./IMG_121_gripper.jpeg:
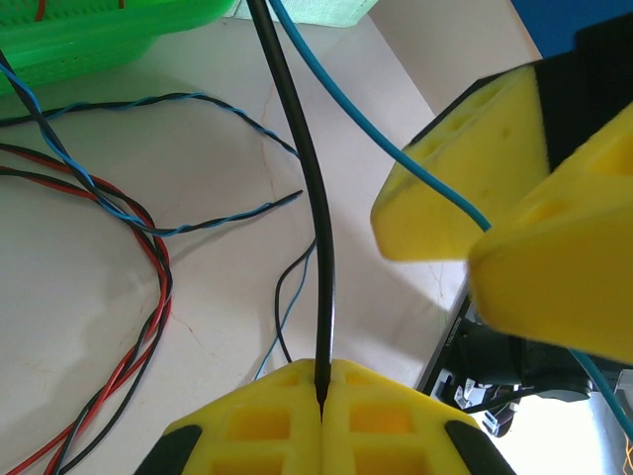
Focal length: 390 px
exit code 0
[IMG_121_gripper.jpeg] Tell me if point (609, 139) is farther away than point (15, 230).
no
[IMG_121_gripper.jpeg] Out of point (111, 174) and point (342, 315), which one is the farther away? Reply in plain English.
My answer is point (342, 315).
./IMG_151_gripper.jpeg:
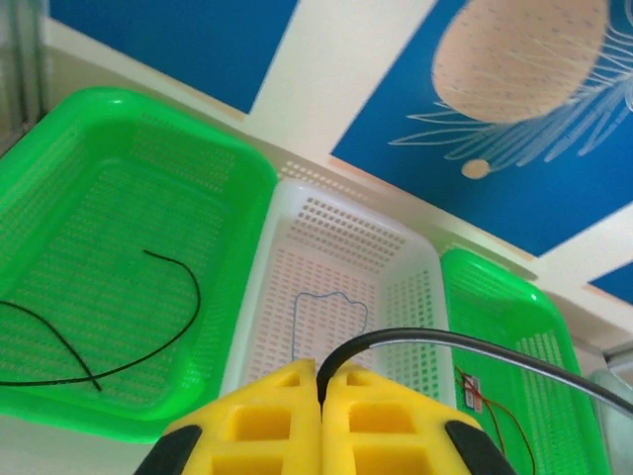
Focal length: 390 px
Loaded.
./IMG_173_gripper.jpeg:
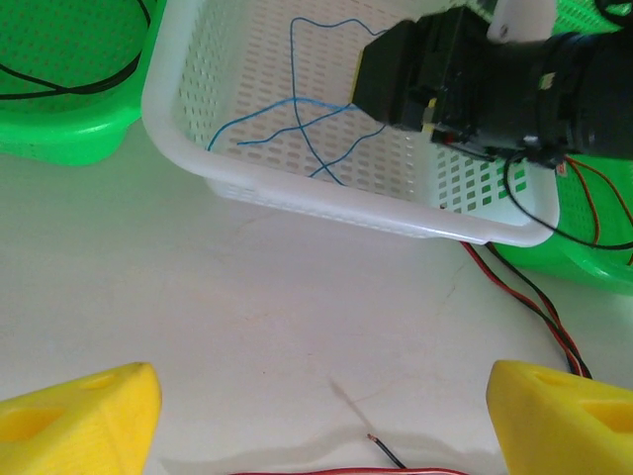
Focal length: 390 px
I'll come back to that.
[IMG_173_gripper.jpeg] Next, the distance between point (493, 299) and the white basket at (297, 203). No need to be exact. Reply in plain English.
Roughly 24 cm.
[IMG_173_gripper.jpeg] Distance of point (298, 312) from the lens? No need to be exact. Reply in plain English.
Approximately 29 cm.
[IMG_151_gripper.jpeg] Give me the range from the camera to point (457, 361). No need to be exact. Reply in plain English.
Close to 62 cm.
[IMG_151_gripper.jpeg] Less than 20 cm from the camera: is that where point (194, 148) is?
no
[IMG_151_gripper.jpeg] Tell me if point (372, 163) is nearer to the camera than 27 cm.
no
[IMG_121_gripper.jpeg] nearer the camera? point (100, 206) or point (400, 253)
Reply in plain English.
Point (400, 253).
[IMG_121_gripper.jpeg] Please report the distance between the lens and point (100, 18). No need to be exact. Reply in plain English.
Roughly 18 cm.
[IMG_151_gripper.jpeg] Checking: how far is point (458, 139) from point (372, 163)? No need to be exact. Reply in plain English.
12 cm
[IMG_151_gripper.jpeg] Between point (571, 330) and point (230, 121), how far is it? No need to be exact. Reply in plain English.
82 cm or so.
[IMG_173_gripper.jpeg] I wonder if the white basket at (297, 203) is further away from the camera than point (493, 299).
no
